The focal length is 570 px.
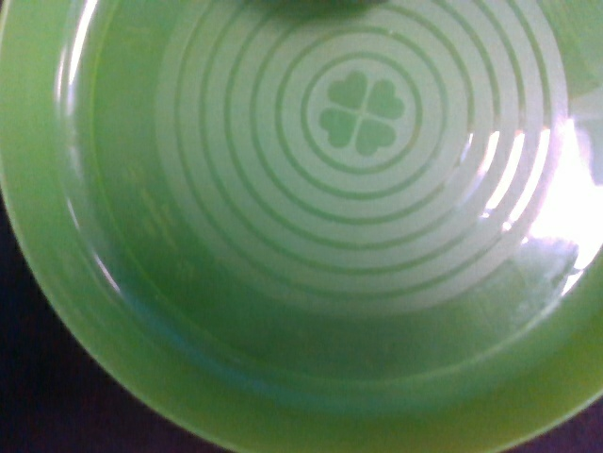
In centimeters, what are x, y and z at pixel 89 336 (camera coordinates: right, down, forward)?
(-5.3, 2.7, 14.4)

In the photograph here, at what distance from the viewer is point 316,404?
0.156m

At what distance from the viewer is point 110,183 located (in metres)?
0.160

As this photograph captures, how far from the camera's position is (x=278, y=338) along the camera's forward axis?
15.9 centimetres

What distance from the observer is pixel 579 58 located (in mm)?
159

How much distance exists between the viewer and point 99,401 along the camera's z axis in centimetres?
16.3

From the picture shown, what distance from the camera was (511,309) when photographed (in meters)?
0.159

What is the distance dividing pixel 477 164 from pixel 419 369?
0.193ft

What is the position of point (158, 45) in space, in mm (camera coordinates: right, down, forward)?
(-40, -50, 160)

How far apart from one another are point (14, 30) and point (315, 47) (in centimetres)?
7.7

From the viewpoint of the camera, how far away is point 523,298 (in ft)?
0.522

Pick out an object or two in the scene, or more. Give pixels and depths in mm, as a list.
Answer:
- plate [188,310]: 159 mm

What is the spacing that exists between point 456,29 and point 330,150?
0.048 meters

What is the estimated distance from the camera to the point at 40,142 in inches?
5.99

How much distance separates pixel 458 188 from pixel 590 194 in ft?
0.117
